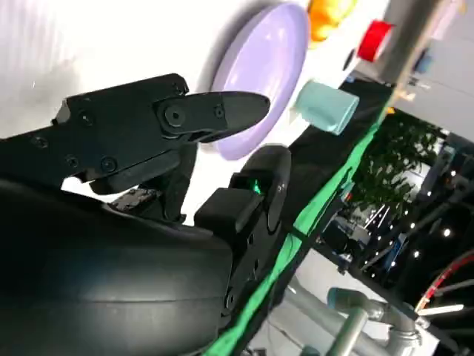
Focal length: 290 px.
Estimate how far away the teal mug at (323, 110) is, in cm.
52.1
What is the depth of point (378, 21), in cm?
72.3
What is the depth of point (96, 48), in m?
0.19
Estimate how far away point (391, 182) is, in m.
4.06
